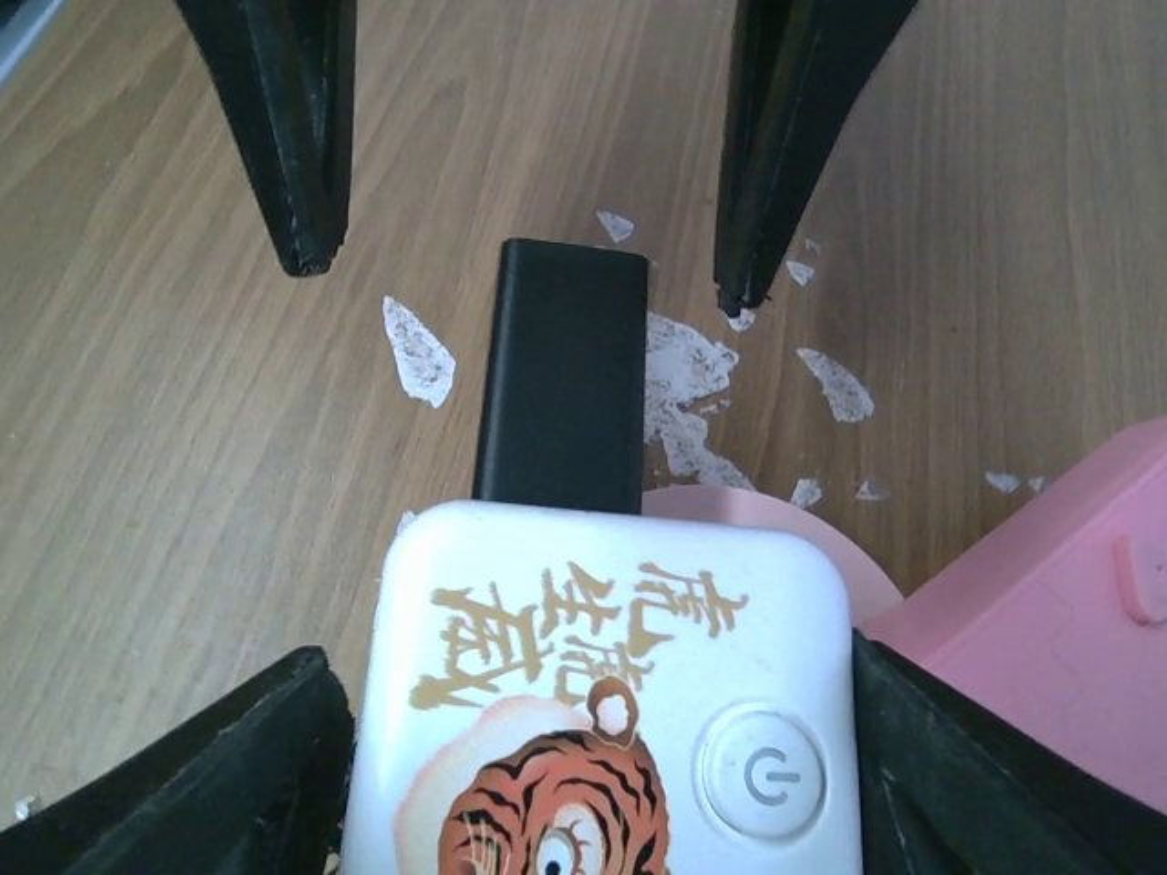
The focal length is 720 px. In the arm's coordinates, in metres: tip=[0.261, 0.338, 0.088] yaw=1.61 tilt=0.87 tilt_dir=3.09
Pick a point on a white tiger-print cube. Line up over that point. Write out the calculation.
White tiger-print cube: at (604, 731)
Going straight down, the gripper lands at: (590, 685)
Gap right in the image ≈ 0.000 m
Gap up in the image ≈ -0.006 m
Image right, in the arm's axes = (cos(yaw), sin(yaw)) = (cos(1.61), sin(1.61)) = (-0.039, 0.999)
Image up, in the arm's axes = (-sin(yaw), cos(yaw)) = (-0.999, -0.039)
Move = gap right * image right + gap up * image up = 0.000 * (-0.039, 0.999) + (-0.006) * (-0.999, -0.039) = (0.006, 0.000) m
New position = tip + move = (0.261, 0.338) + (0.006, 0.000) = (0.267, 0.338) m
Length of the move = sqrt(0.006^2 + 0.000^2) = 0.006 m
Lined up before the move (within 0.02 m)? 0.006 < 0.02, so yes
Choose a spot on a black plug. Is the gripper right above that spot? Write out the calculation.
Black plug: at (564, 374)
Going straight down, the gripper lands at: (590, 685)
Gap right in the image ≈ -0.004 m
Gap up in the image ≈ 0.045 m
Image right, in the arm's axes = (cos(yaw), sin(yaw)) = (cos(1.61), sin(1.61)) = (-0.039, 0.999)
Image up, in the arm's axes = (-sin(yaw), cos(yaw)) = (-0.999, -0.039)
Move = gap right * image right + gap up * image up = -0.004 * (-0.039, 0.999) + 0.045 * (-0.999, -0.039) = (-0.045, -0.006) m
New position = tip + move = (0.261, 0.338) + (-0.045, -0.006) = (0.216, 0.332) m
Length of the move = sqrt((-0.045)^2 + (-0.006)^2) = 0.045 m
Lined up (within 0.02 m)? 0.045 >= 0.02, so no
